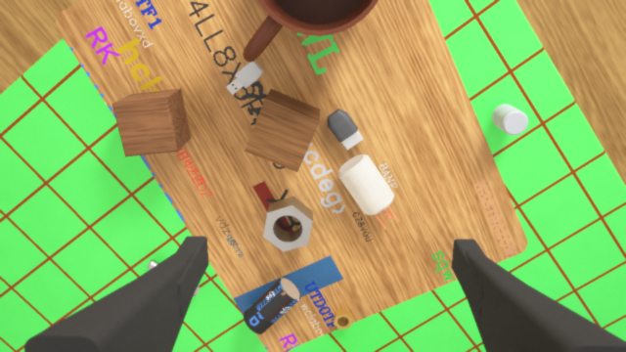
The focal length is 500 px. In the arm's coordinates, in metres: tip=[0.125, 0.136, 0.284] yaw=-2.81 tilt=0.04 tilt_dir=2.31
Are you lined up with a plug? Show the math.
Plug: pixel (343, 128)
Spot straight below the gripper: (325, 102)
Gap right in the picture ≈ 0.015 m
Gap up in the picture ≈ -0.018 m
Picture right, in the arm's axes = (cos(yaw), sin(yaw)) = (cos(-2.81), sin(-2.81)) = (-0.946, -0.326)
Picture up, in the arm's axes = (-sin(yaw), cos(yaw)) = (0.326, -0.946)
Move = gap right × picture right + gap up × picture up = 0.015 × (-0.946, -0.326) + (-0.018) × (0.326, -0.946) = (-0.020, 0.012) m
Target = tip + move = (0.125, 0.136) + (-0.020, 0.012) = (0.105, 0.148) m
Distance to move = √((-0.020)² + 0.012²) = 0.023 m
Lined up (within 0.02 m)? 0.023 ≥ 0.02, so no
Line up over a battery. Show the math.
Battery: pixel (271, 305)
Spot straight below the gripper: (325, 102)
Gap right in the picture ≈ -0.046 m
Gap up in the picture ≈ -0.176 m
Picture right, in the arm's axes = (cos(yaw), sin(yaw)) = (cos(-2.81), sin(-2.81)) = (-0.946, -0.326)
Picture up, in the arm's axes = (-sin(yaw), cos(yaw)) = (0.326, -0.946)
Move = gap right × picture right + gap up × picture up = -0.046 × (-0.946, -0.326) + (-0.176) × (0.326, -0.946) = (-0.014, 0.181) m
Target = tip + move = (0.125, 0.136) + (-0.014, 0.181) = (0.111, 0.317) m
Distance to move = √((-0.014)² + 0.181²) = 0.182 m
Lined up to begin with (within 0.02 m)? 0.182 ≥ 0.02, so no
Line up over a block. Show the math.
Block: pixel (284, 130)
Spot straight below the gripper: (325, 102)
Gap right in the picture ≈ -0.030 m
Gap up in the picture ≈ -0.012 m
Picture right, in the arm's axes = (cos(yaw), sin(yaw)) = (cos(-2.81), sin(-2.81)) = (-0.946, -0.326)
Picture up, in the arm's axes = (-sin(yaw), cos(yaw)) = (0.326, -0.946)
Move = gap right × picture right + gap up × picture up = -0.030 × (-0.946, -0.326) + (-0.012) × (0.326, -0.946) = (0.024, 0.021) m
Target = tip + move = (0.125, 0.136) + (0.024, 0.021) = (0.149, 0.157) m
Distance to move = √(0.024² + 0.021²) = 0.032 m
Lined up to begin with (within 0.02 m)? 0.032 ≥ 0.02, so no
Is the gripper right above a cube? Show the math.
Cube: pixel (152, 122)
Spot straight below the gripper: (325, 102)
Gap right in the picture ≈ -0.128 m
Gap up in the picture ≈ -0.007 m
Picture right, in the arm's axes = (cos(yaw), sin(yaw)) = (cos(-2.81), sin(-2.81)) = (-0.946, -0.326)
Picture up, in the arm's axes = (-sin(yaw), cos(yaw)) = (0.326, -0.946)
Move = gap right × picture right + gap up × picture up = -0.128 × (-0.946, -0.326) + (-0.007) × (0.326, -0.946) = (0.119, 0.048) m
Target = tip + move = (0.125, 0.136) + (0.119, 0.048) = (0.244, 0.184) m
Distance to move = √(0.119² + 0.048²) = 0.128 m
Lined up (within 0.02 m)? 0.128 ≥ 0.02, so no
